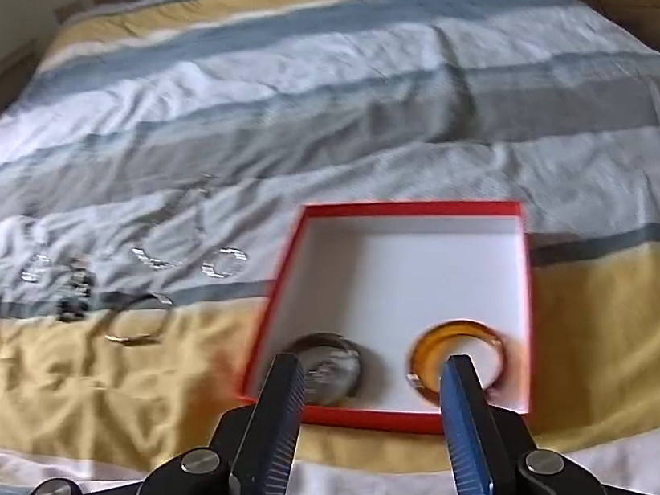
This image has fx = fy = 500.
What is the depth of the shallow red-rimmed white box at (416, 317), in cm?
40.5
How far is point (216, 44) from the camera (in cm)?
115.9
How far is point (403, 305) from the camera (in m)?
0.415
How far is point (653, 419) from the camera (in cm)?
28.6
